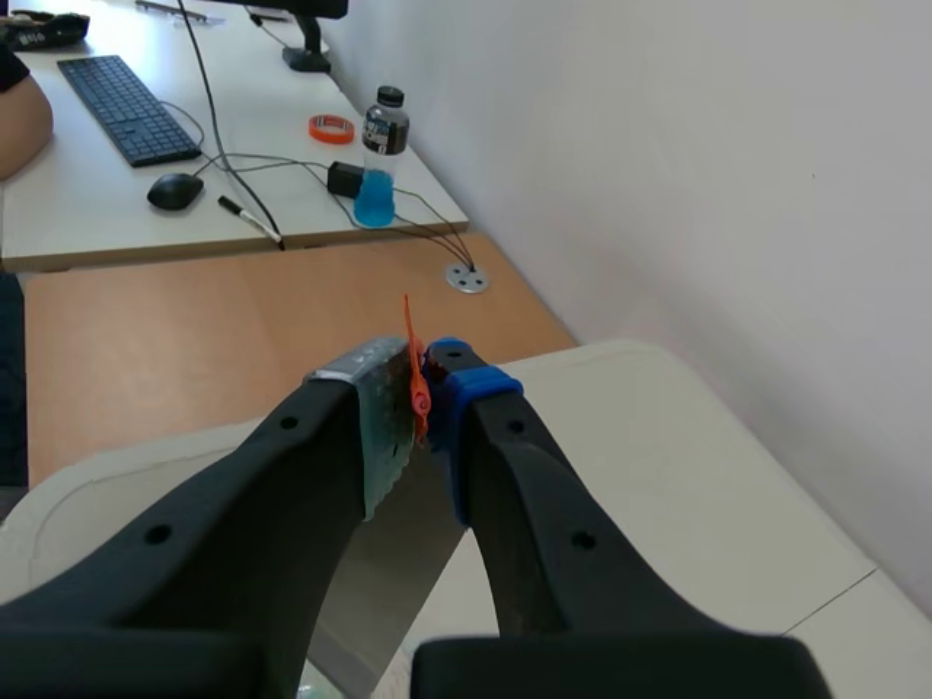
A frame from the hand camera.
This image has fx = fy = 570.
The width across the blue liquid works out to 6.1 cm.
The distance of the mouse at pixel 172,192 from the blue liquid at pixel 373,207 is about 30.5 cm.
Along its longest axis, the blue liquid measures 9.0 cm.
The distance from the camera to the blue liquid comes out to 95.5 cm.
